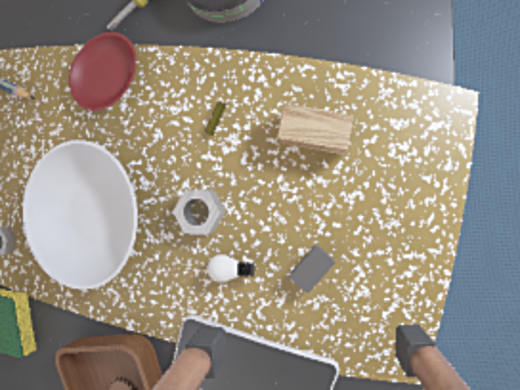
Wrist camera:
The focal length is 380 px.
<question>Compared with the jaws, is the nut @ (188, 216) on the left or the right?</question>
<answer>Compared with the jaws, the nut @ (188, 216) is off to the left.</answer>
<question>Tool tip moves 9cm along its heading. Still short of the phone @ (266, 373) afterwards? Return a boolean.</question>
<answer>true</answer>
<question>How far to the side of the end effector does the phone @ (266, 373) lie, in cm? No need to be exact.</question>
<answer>In the left-right direction, the phone @ (266, 373) is displaced from the claw by 4cm left.</answer>
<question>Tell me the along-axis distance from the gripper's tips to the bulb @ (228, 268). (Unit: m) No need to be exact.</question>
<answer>Moving straight along its axis, the tool tip reaches the level of the bulb @ (228, 268) after 0.19m.</answer>
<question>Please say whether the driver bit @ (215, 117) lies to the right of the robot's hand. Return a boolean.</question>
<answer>false</answer>
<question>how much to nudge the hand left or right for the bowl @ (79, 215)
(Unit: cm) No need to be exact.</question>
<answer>Laterally, the bowl @ (79, 215) lies away from the gripper tips by 24cm left.</answer>
